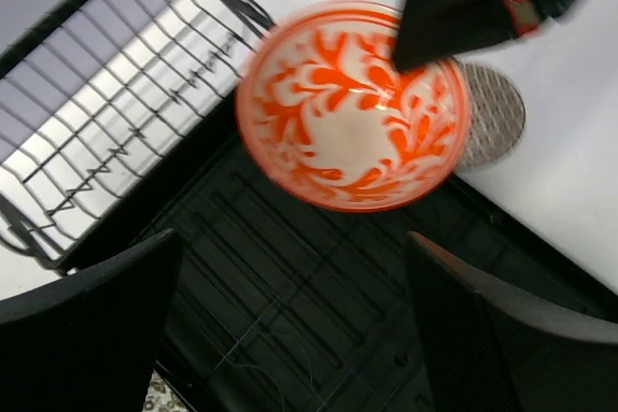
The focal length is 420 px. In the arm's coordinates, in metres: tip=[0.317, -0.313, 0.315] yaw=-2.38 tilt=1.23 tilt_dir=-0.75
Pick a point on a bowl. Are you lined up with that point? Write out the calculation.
Bowl: at (355, 136)
Where the gripper would land if it went straight down: (342, 305)
Offset right in the picture ≈ 0.021 m
Offset up in the picture ≈ 0.083 m
Picture right, in the arm's axes = (cos(yaw), sin(yaw)) = (cos(-2.38), sin(-2.38)) = (-0.724, -0.690)
Picture up, in the arm's axes = (-sin(yaw), cos(yaw)) = (0.690, -0.724)
Move = offset right * picture right + offset up * picture up = 0.021 * (-0.724, -0.690) + 0.083 * (0.690, -0.724) = (0.042, -0.075) m
Target = tip + move = (0.317, -0.313) + (0.042, -0.075) = (0.359, -0.388) m
Distance to move = sqrt(0.042^2 + (-0.075)^2) = 0.086 m
Lined up (within 0.02 m)? 0.086 >= 0.02, so no
